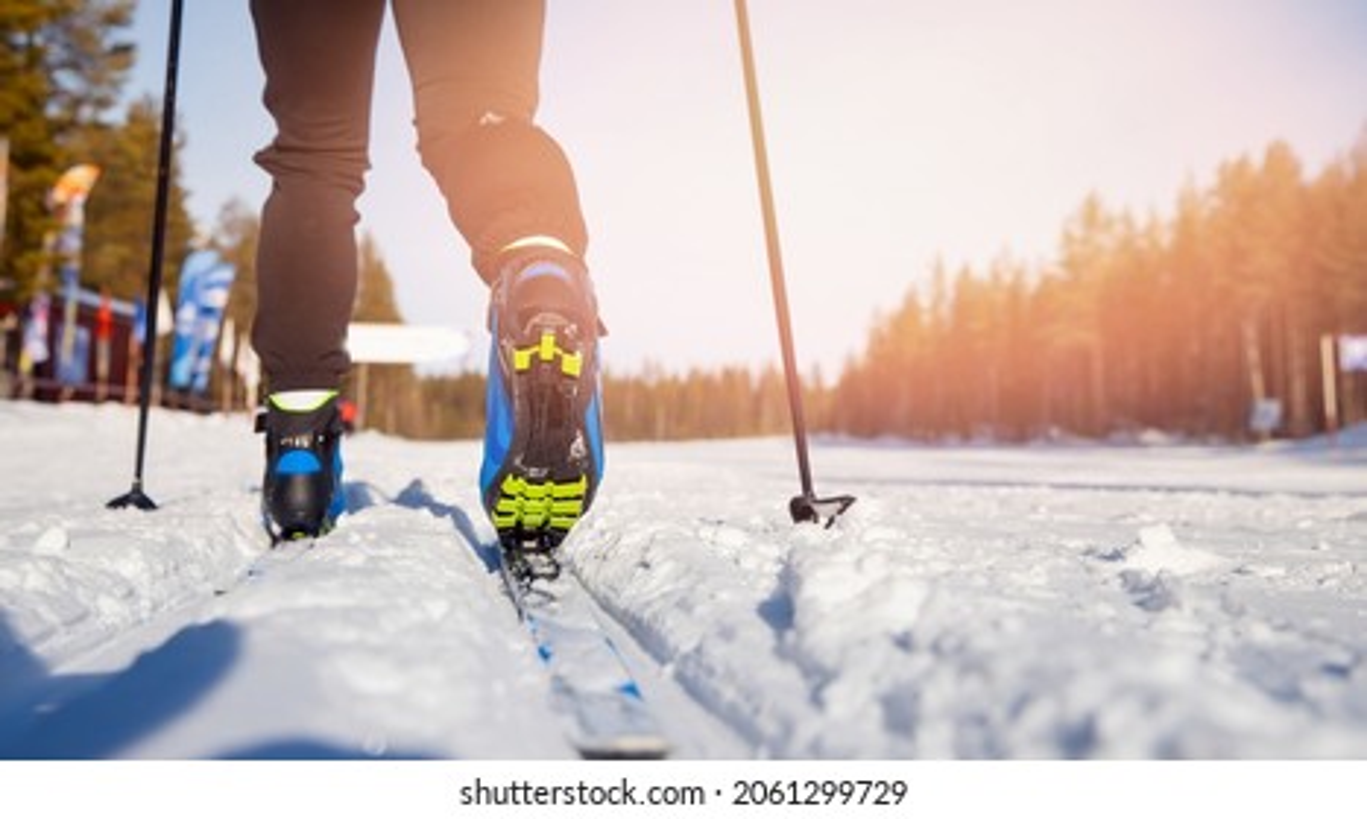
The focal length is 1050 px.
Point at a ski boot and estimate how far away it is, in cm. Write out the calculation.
Position in the image: (542, 405)
Edges: (534, 563), (548, 250)
Size in pixels = √((548 - 534)² + (563 - 250)²) = 313 px
Actual size ≈ 26.0 cm
Distance from the camera = focal length · actual size / size in pixels = 1050 · 26.0 / 313 = 87.2 cm
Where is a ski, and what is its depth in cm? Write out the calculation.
Position in the image: (581, 662)
Edges: (516, 548), (636, 759)
Size in pixels = √((636 - 516)² + (759 - 548)²) = 243 px
Actual size ≈ 14.5 cm
Distance from the camera = focal length · actual size / size in pixels = 1050 · 14.5 / 243 = 62.7 cm
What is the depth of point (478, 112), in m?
0.979
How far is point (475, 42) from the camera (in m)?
0.985
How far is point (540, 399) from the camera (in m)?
0.857
